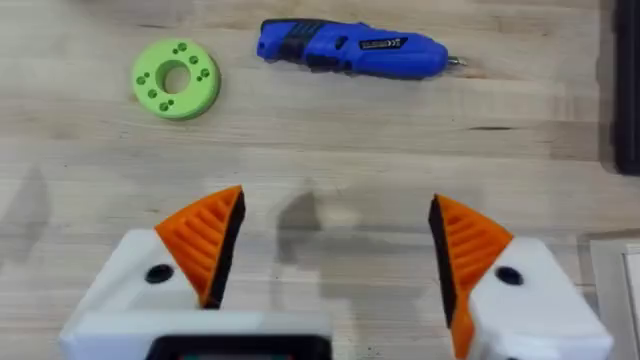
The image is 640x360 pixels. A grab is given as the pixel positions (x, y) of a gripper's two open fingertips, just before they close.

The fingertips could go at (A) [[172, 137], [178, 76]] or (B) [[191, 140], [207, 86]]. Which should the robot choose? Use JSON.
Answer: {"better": "A", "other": "finger_hits_object"}

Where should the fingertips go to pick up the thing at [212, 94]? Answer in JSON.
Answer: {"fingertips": [[138, 49], [182, 85]]}

